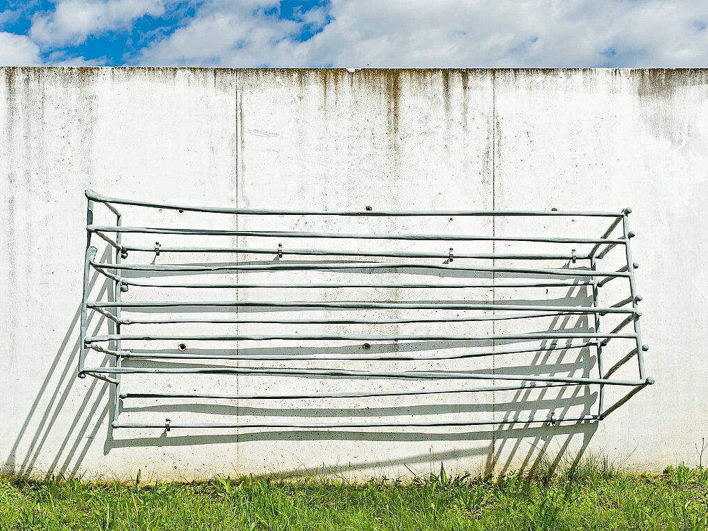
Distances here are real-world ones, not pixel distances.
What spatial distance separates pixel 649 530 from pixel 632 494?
0.78 ft

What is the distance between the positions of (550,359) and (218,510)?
67.4 inches

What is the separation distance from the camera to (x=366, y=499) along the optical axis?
2.95 metres

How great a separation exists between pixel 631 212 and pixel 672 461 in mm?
1269

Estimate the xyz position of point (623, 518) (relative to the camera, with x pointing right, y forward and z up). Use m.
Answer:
(1.15, 2.76, -1.08)

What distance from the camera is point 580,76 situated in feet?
10.3

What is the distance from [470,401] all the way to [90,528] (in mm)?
1797

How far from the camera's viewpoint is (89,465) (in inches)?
123

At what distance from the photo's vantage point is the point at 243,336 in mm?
2761

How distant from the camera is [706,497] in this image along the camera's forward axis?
118 inches

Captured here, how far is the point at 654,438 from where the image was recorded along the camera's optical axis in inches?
127

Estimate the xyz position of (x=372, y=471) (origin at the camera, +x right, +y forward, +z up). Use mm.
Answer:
(91, 3143, -1009)

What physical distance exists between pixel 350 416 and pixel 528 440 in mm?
890

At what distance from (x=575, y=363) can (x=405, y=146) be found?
1.35 m

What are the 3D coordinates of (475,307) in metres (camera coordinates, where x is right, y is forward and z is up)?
(0.51, 2.71, -0.18)

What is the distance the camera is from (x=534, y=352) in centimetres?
317

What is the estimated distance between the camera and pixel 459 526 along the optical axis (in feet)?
8.93

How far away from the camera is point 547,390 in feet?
10.4
